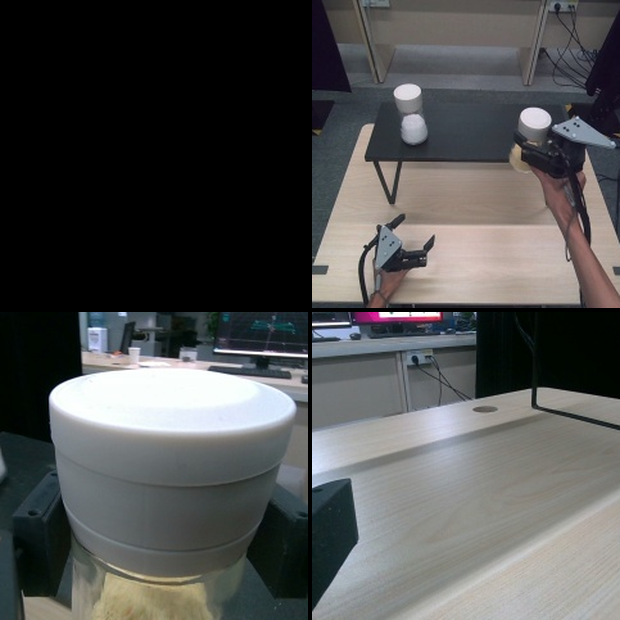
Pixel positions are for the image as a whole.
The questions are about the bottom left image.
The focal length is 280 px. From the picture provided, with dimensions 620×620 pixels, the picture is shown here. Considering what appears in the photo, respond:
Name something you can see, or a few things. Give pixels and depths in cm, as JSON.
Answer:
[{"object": "jar", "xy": [171, 498], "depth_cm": 5.0}]

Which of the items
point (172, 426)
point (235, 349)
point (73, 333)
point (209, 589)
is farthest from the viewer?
point (235, 349)

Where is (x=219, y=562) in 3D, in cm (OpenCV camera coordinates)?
(1.4, 2.2, 6.3)

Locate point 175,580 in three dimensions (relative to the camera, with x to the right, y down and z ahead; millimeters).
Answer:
(5, 25, 62)

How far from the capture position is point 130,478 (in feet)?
0.16

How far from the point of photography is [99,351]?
8.134 ft

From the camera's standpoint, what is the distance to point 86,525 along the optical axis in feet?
0.20

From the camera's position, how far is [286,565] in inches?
2.98

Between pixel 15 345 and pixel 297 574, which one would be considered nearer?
pixel 297 574

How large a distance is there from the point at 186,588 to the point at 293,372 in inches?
76.90

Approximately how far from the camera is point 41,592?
7.1 cm

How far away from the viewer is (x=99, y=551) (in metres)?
0.06

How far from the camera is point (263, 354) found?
1.81 metres

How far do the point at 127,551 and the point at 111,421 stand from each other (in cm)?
2.7

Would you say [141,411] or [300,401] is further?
[300,401]

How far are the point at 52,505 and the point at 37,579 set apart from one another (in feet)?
0.06

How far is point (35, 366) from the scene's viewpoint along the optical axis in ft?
3.76

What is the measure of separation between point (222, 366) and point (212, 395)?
6.410 feet
